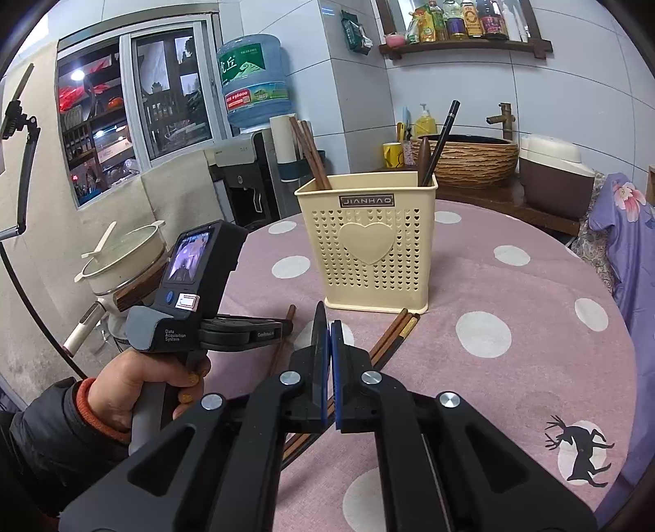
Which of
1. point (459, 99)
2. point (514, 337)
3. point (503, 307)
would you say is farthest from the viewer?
point (459, 99)

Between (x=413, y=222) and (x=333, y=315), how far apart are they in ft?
0.501

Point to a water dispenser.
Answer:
(254,78)

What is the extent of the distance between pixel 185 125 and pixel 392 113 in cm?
96.4

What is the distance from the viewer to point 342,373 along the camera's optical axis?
0.285 feet

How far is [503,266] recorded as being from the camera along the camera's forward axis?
0.322m

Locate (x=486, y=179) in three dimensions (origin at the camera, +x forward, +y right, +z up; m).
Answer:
(0.591, 0.454, 0.246)

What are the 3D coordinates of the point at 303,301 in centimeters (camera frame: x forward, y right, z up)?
(34.5, -3.5, -5.1)

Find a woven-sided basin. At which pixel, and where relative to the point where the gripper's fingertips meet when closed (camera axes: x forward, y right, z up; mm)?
[467,158], offset (438, 378, 327)

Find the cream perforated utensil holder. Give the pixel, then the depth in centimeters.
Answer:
(371, 246), 25.4 centimeters

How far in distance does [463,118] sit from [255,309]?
1.069 m

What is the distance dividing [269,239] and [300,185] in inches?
15.37

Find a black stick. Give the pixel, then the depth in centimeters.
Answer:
(440, 143), 22.3 centimeters

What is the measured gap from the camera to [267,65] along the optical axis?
0.683 m

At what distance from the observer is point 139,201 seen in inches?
29.93

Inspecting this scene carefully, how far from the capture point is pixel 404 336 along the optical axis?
256 mm

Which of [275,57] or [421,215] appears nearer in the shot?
[421,215]

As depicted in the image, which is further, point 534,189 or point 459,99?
point 459,99

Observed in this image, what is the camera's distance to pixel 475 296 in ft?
0.941

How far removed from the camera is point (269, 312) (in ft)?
1.099

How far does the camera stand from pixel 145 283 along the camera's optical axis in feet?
1.508
